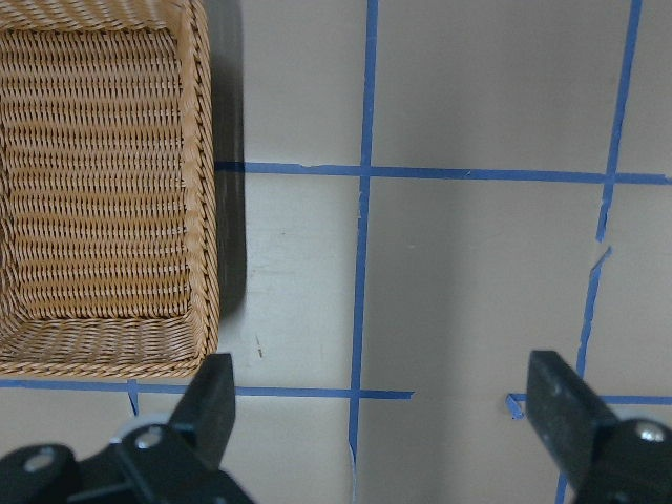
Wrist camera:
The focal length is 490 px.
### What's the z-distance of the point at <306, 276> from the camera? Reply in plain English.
It's roughly 489 millimetres from the lens.

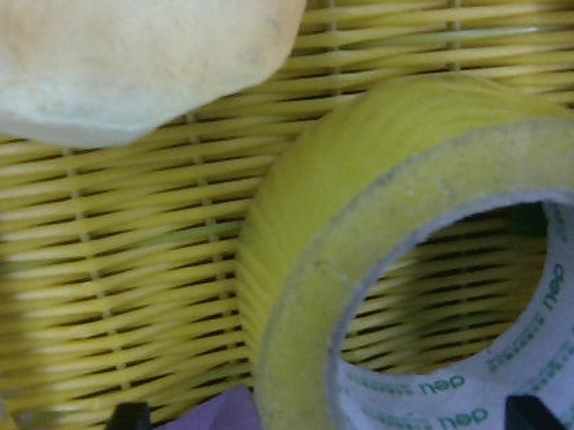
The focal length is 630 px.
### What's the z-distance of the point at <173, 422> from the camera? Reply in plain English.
It's roughly 182 millimetres from the lens.

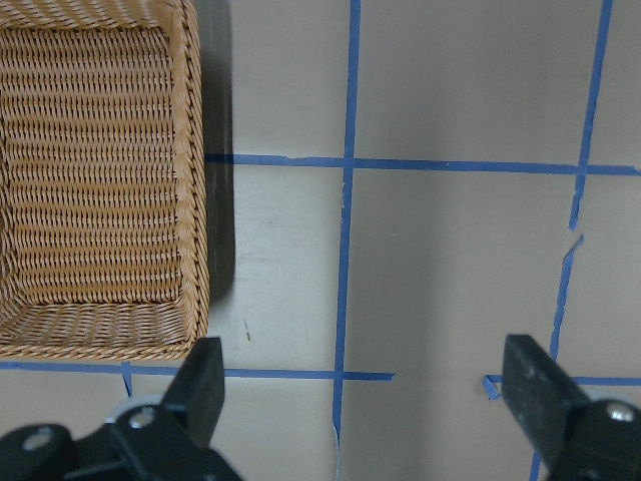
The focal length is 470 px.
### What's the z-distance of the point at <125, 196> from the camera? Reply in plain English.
It's roughly 463 millimetres from the lens.

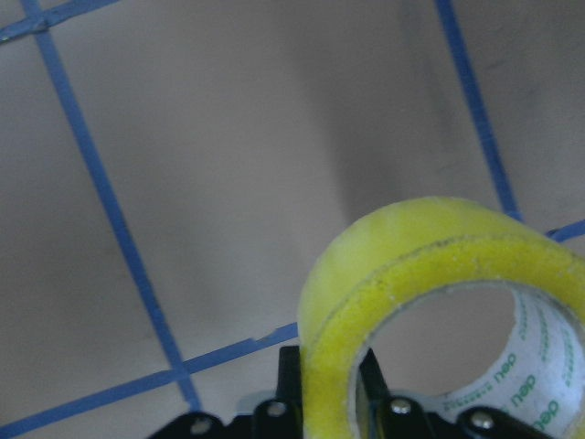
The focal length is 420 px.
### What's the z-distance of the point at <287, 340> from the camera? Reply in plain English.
It's roughly 282 millimetres from the lens.

